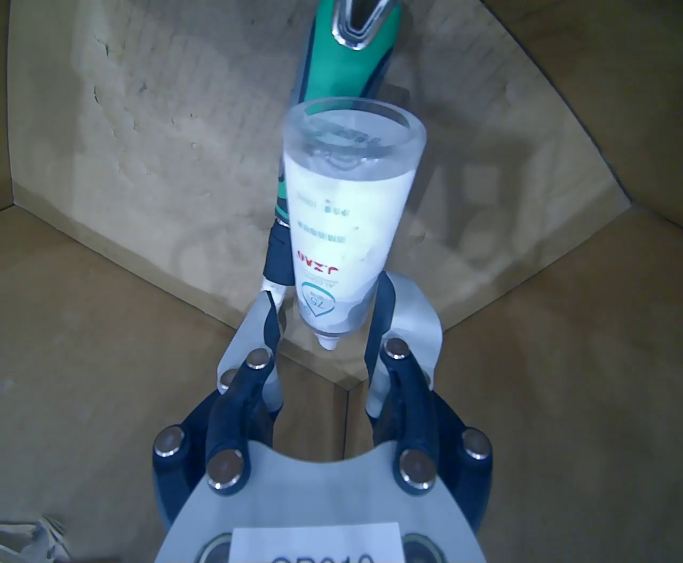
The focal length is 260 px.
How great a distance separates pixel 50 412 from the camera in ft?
0.380

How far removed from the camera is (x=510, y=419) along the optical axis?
10.6 cm

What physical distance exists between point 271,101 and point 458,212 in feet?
0.330

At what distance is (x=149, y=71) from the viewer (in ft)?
0.347

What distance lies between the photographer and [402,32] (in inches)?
3.50

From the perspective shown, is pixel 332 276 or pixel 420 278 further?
pixel 420 278

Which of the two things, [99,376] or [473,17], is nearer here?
[473,17]

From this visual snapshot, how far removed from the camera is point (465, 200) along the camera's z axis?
123 millimetres

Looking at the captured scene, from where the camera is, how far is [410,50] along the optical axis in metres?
0.092

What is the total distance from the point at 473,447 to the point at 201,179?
0.159 m

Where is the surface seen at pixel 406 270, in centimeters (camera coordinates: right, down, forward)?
(4.1, -0.5, 15.1)

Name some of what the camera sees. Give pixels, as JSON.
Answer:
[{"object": "bottle", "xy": [346, 212]}]

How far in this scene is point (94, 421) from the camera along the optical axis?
125mm

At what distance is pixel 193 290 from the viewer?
0.182 m

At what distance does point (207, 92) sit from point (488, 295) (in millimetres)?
179

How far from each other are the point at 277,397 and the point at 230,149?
11.4 cm

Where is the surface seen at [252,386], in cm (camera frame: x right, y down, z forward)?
(-2.5, 3.2, 7.8)

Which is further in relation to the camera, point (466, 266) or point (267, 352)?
point (466, 266)
